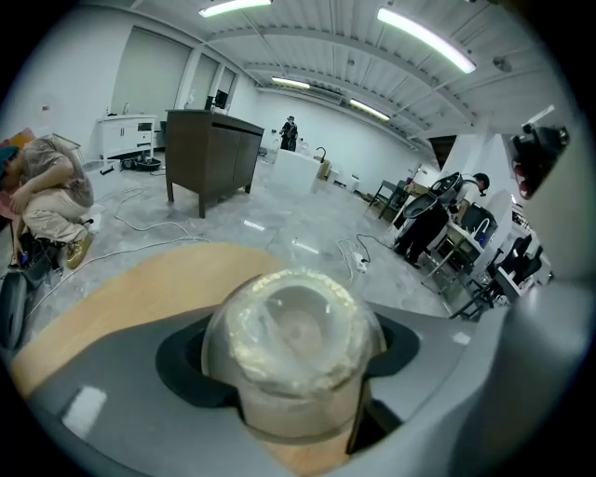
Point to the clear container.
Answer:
[292, 341]

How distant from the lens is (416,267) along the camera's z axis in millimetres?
1643

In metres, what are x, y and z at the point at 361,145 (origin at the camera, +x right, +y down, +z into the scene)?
(2.392, -3.381, 4.359)

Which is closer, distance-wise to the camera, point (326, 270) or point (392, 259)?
point (326, 270)

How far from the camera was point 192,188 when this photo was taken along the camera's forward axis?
0.871 m

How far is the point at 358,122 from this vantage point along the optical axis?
395.1 cm

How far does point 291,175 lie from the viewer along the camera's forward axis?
7.302ft

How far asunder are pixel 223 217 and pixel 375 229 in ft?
7.616

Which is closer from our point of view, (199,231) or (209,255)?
(209,255)

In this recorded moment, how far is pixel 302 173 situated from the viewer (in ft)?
7.150

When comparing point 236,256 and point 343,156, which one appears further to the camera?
point 343,156

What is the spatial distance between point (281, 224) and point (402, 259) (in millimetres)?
1737

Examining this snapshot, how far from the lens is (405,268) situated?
59.25 inches

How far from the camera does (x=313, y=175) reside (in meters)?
2.156

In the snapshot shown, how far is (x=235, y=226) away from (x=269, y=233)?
0.280 m

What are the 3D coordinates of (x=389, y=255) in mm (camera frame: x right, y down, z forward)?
(1209, 240, 1625)

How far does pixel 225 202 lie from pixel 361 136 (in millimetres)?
5374

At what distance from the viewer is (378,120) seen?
3.587 metres
